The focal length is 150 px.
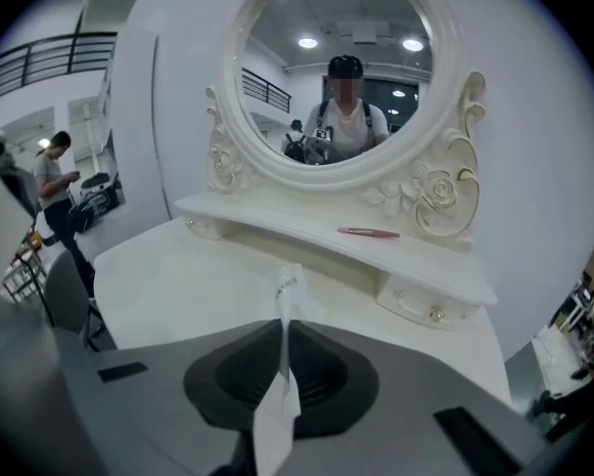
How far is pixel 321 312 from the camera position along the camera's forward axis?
21.7 centimetres

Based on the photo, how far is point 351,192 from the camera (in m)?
0.287

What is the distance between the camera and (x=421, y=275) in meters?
0.173

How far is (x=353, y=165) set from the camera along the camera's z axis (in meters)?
0.264

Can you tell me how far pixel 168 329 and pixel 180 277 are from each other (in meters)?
0.116

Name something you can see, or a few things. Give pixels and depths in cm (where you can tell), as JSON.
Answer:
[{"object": "shelf", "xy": [269, 224], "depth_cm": 27.0}, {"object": "thin white card", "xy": [273, 425]}, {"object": "pink stick", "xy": [369, 232], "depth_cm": 24.8}]

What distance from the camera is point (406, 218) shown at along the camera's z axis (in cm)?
25.6

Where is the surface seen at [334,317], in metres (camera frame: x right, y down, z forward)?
(0.057, 0.118, 0.210)

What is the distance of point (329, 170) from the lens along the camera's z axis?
0.284m

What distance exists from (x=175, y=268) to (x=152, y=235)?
24.5cm

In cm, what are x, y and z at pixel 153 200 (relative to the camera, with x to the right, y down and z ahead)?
(-88.6, -24.7, 72.9)

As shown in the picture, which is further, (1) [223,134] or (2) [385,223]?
(1) [223,134]

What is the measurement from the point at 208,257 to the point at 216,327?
0.183 m

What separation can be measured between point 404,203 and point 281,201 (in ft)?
0.843

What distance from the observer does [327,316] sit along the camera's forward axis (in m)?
0.211

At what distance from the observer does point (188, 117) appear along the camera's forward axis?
45.7 centimetres

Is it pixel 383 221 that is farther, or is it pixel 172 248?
pixel 172 248

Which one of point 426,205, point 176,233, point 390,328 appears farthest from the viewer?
point 176,233
